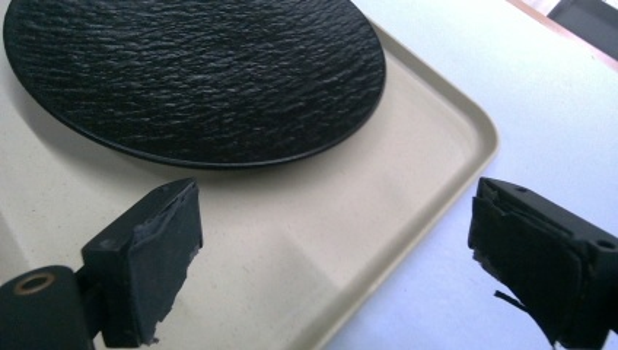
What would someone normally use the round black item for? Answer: Serving food
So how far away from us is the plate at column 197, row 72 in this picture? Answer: I'd say 0.176 m.
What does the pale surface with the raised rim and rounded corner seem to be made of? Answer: Smooth plastic, by the look of it
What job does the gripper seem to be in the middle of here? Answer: Possibly picking up or placing a plate
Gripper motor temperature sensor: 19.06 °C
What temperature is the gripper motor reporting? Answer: 19.06 °C
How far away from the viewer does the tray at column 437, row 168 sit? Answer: It's 0.200 m away.
